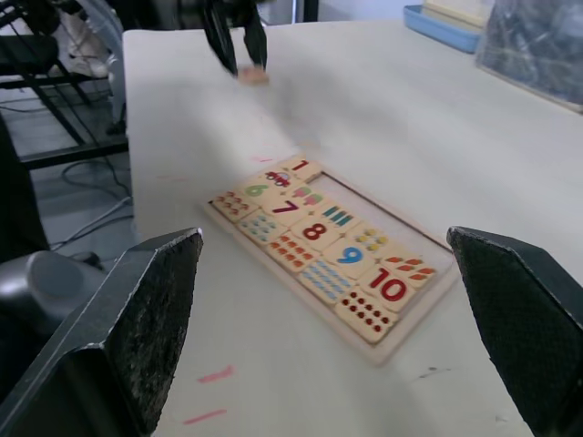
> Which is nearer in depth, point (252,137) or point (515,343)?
point (515,343)
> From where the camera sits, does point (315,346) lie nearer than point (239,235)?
Yes.
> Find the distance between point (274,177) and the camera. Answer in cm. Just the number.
34.3
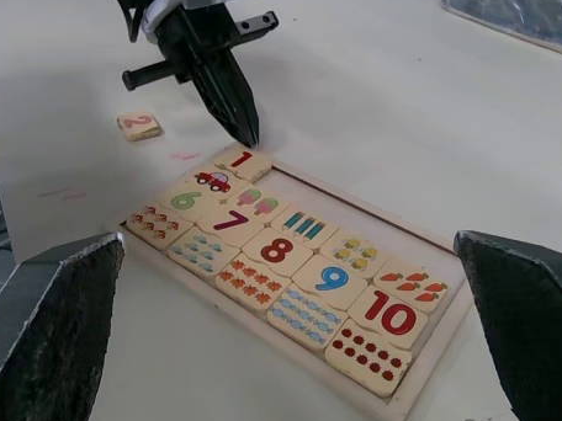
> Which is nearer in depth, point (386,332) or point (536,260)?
point (536,260)
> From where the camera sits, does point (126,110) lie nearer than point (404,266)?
No.
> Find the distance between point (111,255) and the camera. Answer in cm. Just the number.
9.3
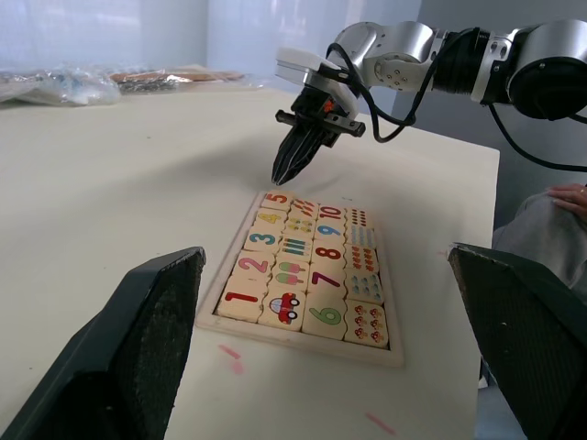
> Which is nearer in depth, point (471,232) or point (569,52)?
point (569,52)
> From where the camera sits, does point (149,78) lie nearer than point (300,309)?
No.
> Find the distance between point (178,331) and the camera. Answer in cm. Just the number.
8.0
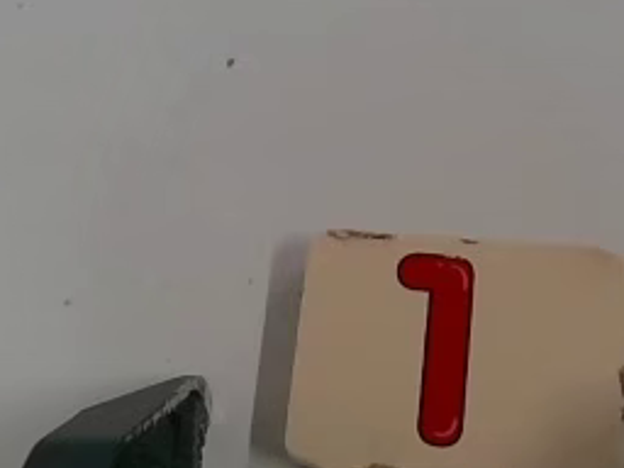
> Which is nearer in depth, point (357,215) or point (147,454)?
point (147,454)
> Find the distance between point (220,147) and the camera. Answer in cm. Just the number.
11.6
